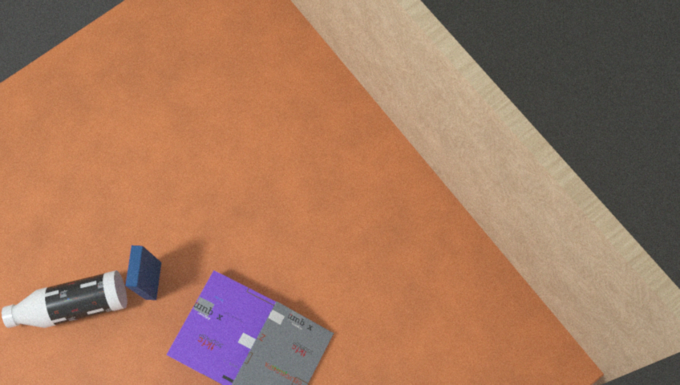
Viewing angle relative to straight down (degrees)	18
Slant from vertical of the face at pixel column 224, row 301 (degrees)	90
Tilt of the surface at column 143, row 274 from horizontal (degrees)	90
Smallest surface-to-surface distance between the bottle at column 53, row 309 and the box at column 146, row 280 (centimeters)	2.5
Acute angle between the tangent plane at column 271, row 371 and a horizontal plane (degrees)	22
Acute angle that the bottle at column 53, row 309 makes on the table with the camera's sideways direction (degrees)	13
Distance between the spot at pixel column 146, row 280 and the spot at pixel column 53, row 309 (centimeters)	13.2
